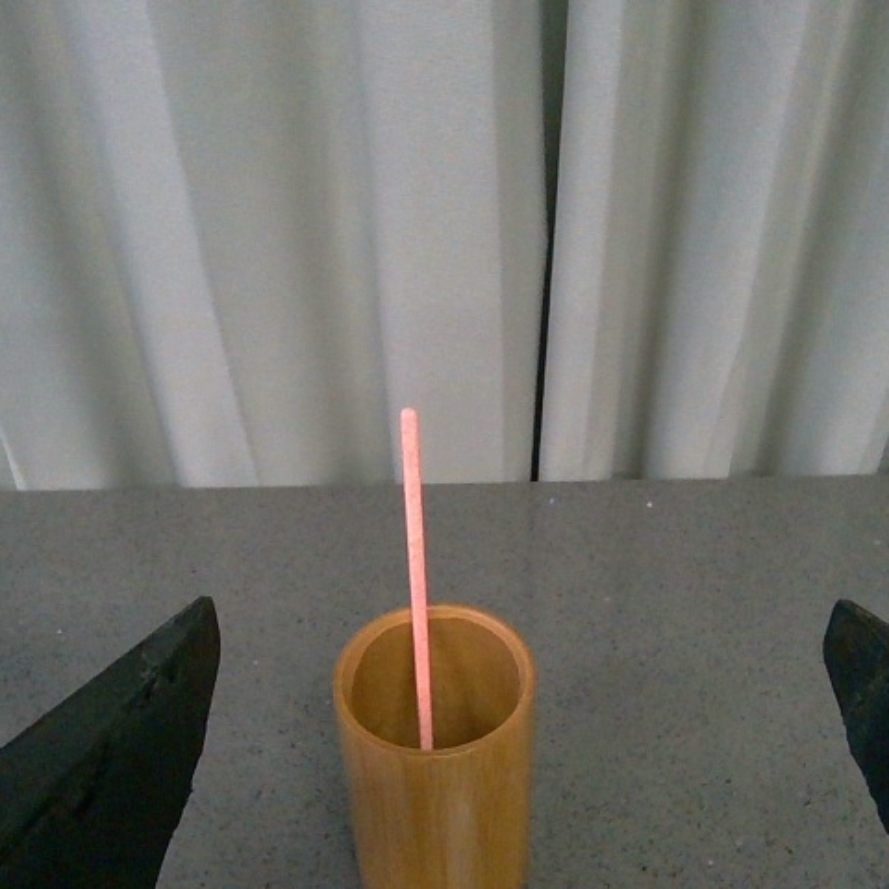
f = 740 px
Input: Compute the lateral displacement of the cup at [439, 815] from the center of the fingertips.
Output: 11 mm left
Input: What is the forward (approach-axis) distance from the jaw tips to the cup at [439, 815]?
Output: 93 mm
